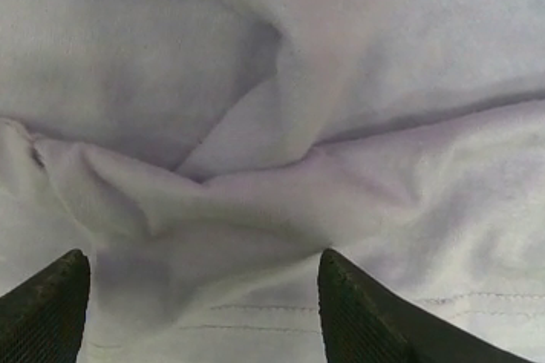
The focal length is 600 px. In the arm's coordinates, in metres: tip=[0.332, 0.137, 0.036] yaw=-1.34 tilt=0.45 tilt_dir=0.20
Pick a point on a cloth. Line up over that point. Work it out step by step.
Cloth: pixel (201, 49)
Spot straight below the gripper: (201, 238)
Gap right in the picture ≈ 0.001 m
Gap up in the picture ≈ 0.048 m
Picture right, in the arm's axes = (cos(yaw), sin(yaw)) = (cos(-1.34), sin(-1.34)) = (0.229, -0.973)
Picture up, in the arm's axes = (-sin(yaw), cos(yaw)) = (0.973, 0.229)
Move = gap right × picture right + gap up × picture up = 0.001 × (0.229, -0.973) + 0.048 × (0.973, 0.229) = (0.047, 0.010) m
New position = tip + move = (0.332, 0.137) + (0.047, 0.010) = (0.379, 0.147) m
Length of the move = √(0.047² + 0.010²) = 0.048 m
Lined up to begin with (within 0.02 m)? 0.048 ≥ 0.02, so no
